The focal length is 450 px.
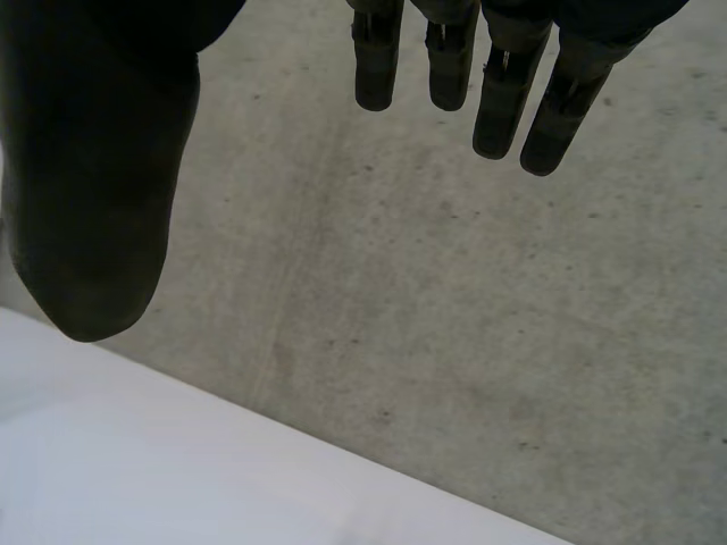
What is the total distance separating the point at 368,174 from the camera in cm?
67.3

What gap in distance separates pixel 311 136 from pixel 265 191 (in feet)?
0.371

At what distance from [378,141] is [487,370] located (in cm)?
37.2

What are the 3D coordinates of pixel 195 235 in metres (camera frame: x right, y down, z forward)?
(-0.272, -0.055, 0.743)

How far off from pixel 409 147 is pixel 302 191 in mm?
176

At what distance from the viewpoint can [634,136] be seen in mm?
591

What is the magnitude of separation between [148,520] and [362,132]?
56.0cm

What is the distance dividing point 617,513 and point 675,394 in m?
0.184

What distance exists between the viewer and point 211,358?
74.5cm

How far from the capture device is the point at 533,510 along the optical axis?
636 mm

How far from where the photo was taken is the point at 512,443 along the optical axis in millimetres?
639

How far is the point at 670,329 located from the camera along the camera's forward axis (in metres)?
0.588

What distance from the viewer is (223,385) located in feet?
2.434

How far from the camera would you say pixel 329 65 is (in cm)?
68.0

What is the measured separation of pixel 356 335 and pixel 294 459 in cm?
19.7

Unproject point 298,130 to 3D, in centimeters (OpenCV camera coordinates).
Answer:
(-9.5, -21.6, 69.6)

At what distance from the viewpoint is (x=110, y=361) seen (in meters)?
0.751

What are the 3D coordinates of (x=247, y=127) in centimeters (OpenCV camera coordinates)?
(-18.0, -22.6, 71.5)
